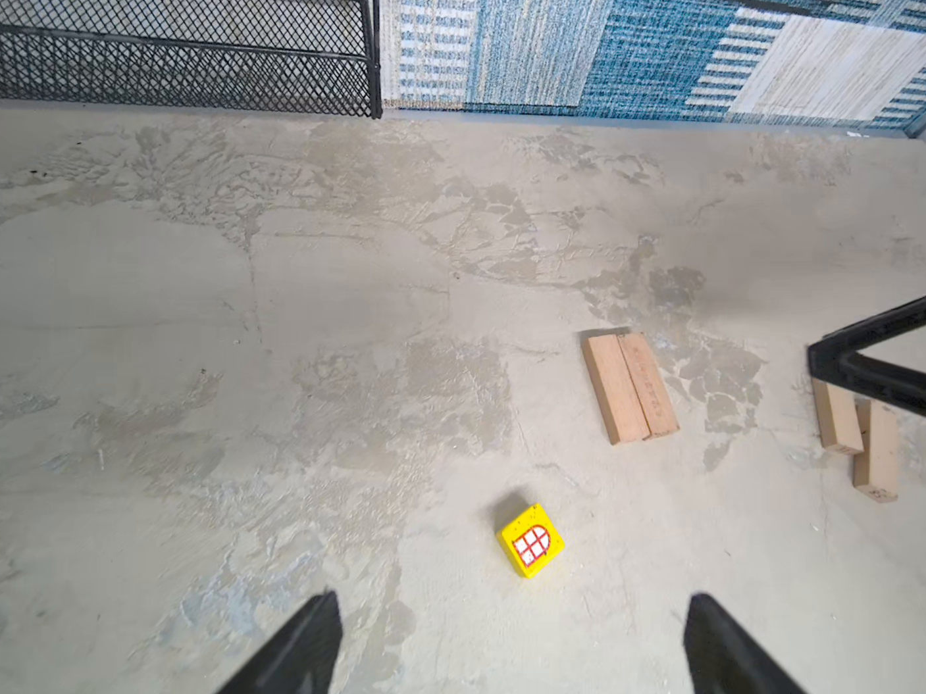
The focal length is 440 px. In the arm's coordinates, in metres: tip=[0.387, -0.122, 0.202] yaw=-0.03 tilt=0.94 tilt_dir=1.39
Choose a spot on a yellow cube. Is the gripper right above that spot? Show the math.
Yellow cube: pixel (532, 540)
Spot straight below the gripper: (442, 564)
Gap right in the picture ≈ 0.050 m
Gap up in the picture ≈ 0.011 m
Picture right, in the arm's axes = (cos(yaw), sin(yaw)) = (cos(-0.03), sin(-0.03)) = (1.000, -0.030)
Picture up, in the arm's axes = (-sin(yaw), cos(yaw)) = (0.030, 1.000)
Move = gap right × picture right + gap up × picture up = 0.050 × (1.000, -0.030) + 0.011 × (0.030, 1.000) = (0.050, 0.009) m
Target = tip + move = (0.387, -0.122) + (0.050, 0.009) = (0.437, -0.113) m
Distance to move = √(0.050² + 0.009²) = 0.051 m
Lined up (within 0.02 m)? 0.051 ≥ 0.02, so no
